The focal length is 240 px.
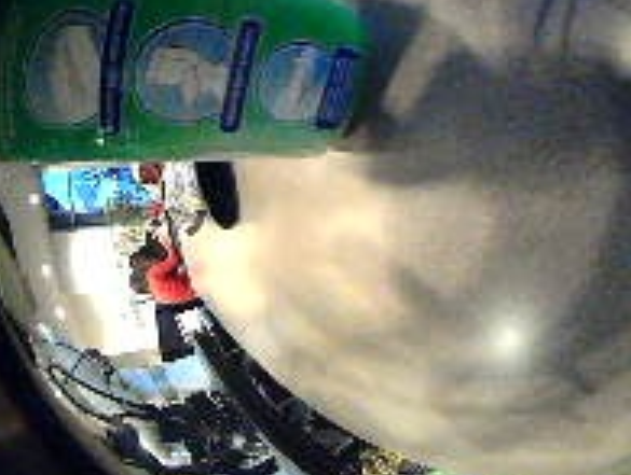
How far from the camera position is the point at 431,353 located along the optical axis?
94 millimetres

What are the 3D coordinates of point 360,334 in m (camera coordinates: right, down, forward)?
(0.020, 0.050, 0.127)

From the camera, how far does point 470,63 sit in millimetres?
47

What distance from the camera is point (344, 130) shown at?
0.295ft

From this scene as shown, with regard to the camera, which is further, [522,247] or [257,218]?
[257,218]

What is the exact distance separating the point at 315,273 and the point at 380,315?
0.04 meters

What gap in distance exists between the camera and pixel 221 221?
22.6 cm

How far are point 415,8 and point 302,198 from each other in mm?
103

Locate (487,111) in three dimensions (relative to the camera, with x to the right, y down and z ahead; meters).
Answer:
(0.046, -0.033, 0.049)

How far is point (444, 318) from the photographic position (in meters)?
0.08

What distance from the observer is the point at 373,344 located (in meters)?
0.12

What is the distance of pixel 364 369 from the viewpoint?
138 mm

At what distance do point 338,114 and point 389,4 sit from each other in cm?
4.9

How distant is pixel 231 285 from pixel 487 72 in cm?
32.1

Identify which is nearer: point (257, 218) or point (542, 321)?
point (542, 321)

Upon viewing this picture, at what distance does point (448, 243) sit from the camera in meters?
0.07

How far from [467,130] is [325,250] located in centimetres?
8.9

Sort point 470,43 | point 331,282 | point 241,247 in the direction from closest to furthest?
1. point 470,43
2. point 331,282
3. point 241,247

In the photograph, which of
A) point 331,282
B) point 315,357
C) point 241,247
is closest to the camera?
point 331,282

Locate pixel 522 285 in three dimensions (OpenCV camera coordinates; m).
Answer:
(0.058, 0.020, 0.057)

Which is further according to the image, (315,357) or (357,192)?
(315,357)

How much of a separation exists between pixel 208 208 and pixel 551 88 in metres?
0.24

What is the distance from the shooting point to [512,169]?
49 millimetres
